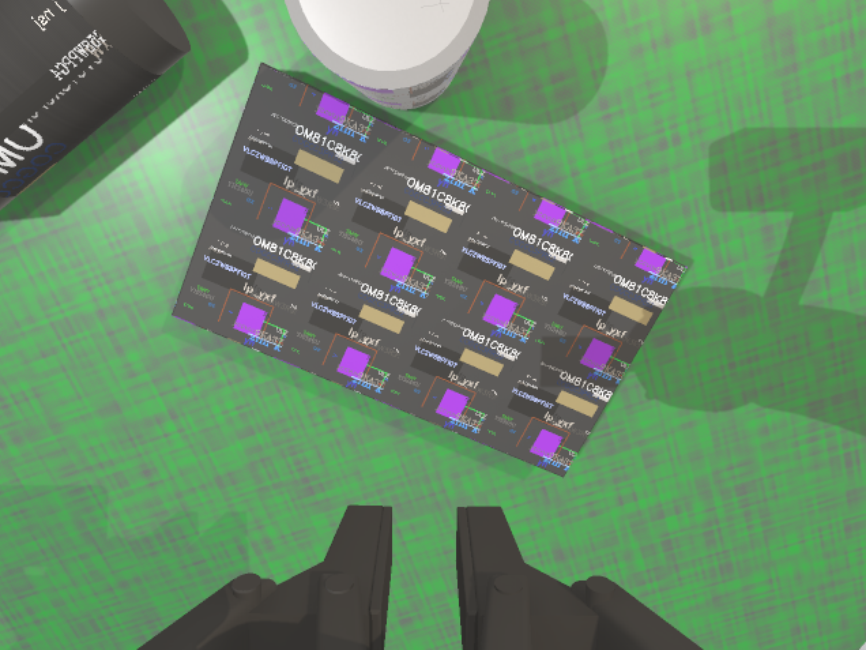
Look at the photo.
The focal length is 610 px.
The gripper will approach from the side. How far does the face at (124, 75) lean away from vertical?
24°.

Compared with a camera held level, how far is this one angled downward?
73°.

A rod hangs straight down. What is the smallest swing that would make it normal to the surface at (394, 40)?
0°.

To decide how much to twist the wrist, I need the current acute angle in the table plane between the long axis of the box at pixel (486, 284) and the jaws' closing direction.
24°.

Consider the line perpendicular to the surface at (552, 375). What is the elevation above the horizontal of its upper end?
90°.

